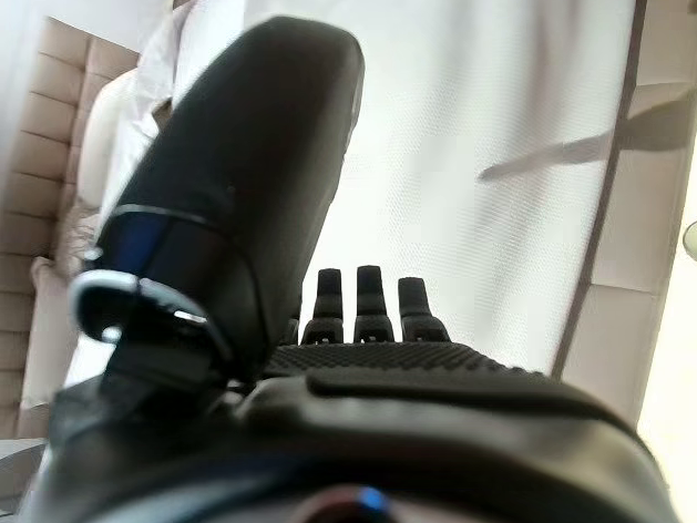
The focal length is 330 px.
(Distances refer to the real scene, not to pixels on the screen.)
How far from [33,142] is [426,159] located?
6.854ft

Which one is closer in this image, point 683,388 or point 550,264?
point 550,264

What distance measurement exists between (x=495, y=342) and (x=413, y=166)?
178 millimetres

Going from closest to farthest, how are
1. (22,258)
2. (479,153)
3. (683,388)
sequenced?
(479,153)
(683,388)
(22,258)

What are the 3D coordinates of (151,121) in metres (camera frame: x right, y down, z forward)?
(-0.577, -0.411, 0.949)

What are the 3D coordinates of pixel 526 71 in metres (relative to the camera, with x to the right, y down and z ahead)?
(0.161, -0.173, 0.320)

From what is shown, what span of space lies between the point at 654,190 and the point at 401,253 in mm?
266

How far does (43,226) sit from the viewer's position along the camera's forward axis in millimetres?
1618

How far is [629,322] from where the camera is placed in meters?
0.354

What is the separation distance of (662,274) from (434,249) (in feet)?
0.763

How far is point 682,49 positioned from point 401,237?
352mm

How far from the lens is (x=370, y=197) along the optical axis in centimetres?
33.6

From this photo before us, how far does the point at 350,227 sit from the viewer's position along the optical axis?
34.1cm

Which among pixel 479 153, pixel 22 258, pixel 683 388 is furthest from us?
pixel 22 258

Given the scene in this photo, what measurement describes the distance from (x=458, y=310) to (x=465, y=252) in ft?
0.175

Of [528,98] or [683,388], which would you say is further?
[683,388]

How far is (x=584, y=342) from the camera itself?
1.183ft

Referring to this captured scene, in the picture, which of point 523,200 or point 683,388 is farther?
point 683,388

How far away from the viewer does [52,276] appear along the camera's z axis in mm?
1553

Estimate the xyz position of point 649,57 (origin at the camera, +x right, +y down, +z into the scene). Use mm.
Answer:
(308, -210, 363)

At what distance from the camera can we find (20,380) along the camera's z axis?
5.531ft

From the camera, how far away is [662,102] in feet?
1.185

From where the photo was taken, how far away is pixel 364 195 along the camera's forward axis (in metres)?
0.339
